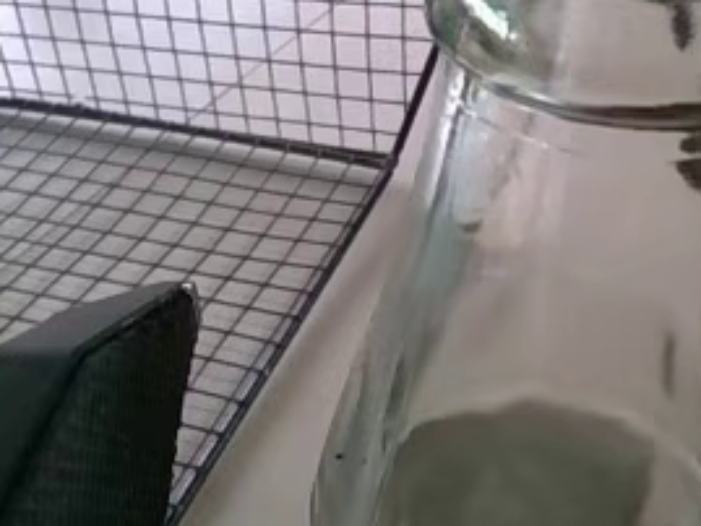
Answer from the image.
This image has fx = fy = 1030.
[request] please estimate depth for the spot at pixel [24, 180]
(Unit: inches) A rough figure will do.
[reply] 14 in.
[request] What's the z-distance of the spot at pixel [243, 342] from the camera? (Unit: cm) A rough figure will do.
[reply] 29 cm.
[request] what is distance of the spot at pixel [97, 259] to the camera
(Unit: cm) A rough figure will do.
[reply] 32 cm.
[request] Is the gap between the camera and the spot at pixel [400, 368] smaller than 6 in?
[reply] Yes.
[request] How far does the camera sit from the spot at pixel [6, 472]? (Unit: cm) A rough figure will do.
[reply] 7 cm.
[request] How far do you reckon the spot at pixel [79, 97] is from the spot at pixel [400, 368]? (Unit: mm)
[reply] 341 mm.
